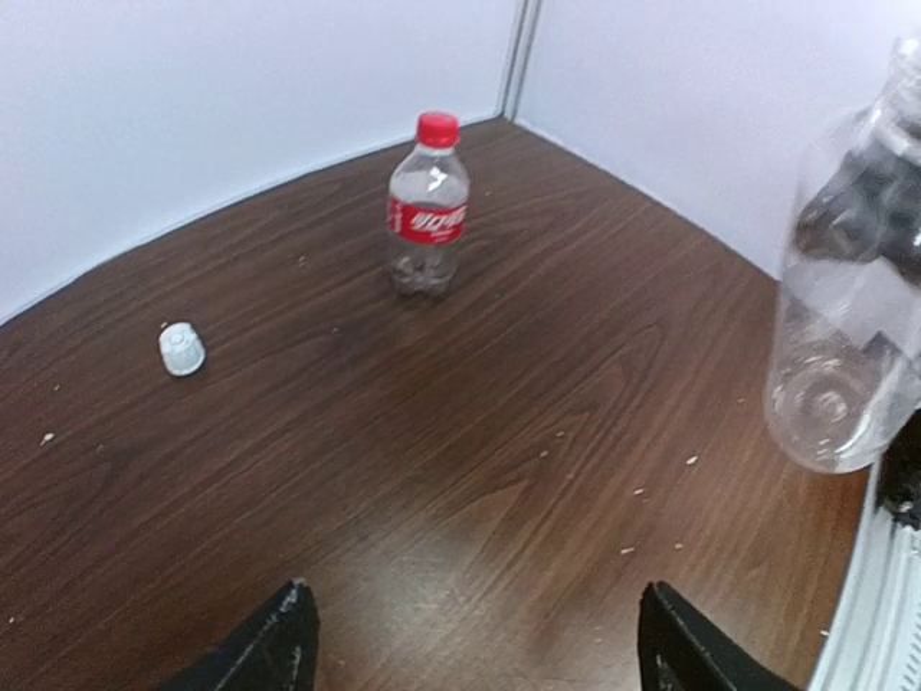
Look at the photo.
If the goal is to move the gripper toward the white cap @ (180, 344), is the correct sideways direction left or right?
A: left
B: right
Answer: A
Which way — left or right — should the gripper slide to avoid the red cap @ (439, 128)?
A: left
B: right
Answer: B
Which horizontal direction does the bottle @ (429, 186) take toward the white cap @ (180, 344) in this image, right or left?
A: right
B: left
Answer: B
